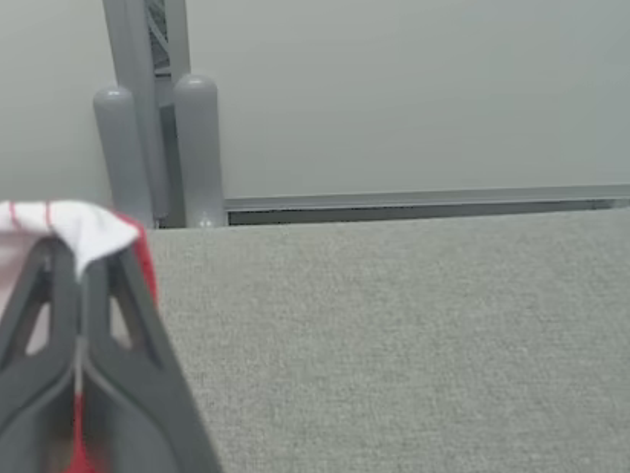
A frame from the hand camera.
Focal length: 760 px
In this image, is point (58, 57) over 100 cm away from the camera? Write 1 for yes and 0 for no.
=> 0
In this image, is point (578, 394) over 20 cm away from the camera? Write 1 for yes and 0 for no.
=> 1
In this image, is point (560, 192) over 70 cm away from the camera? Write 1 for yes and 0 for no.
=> 1
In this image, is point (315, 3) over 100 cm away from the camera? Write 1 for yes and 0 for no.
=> 0
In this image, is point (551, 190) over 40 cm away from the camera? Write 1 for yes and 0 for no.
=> 1
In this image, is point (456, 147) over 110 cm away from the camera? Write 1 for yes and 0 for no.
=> 0
